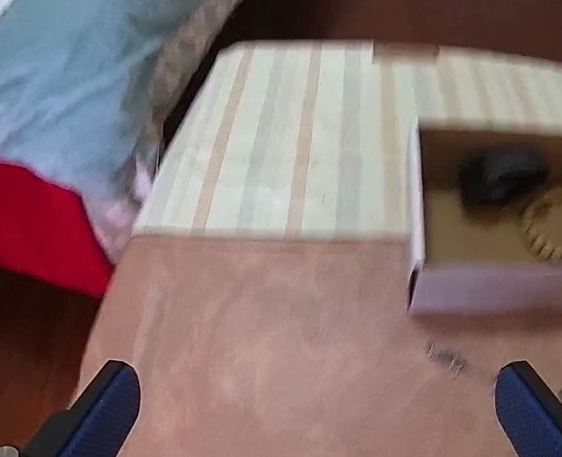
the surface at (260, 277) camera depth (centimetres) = 34
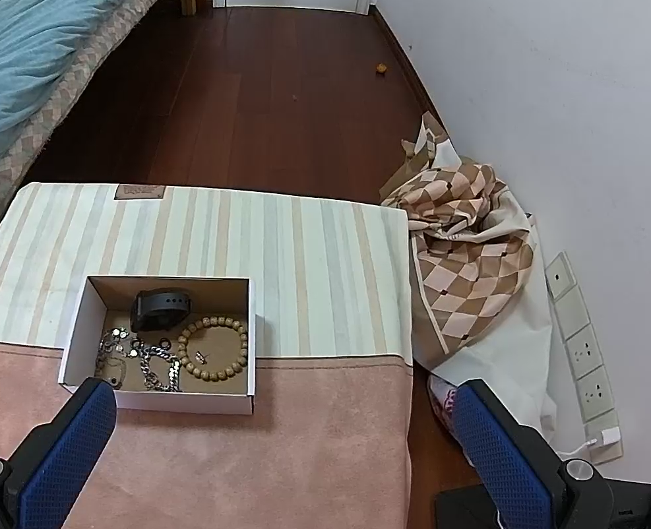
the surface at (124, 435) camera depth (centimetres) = 34
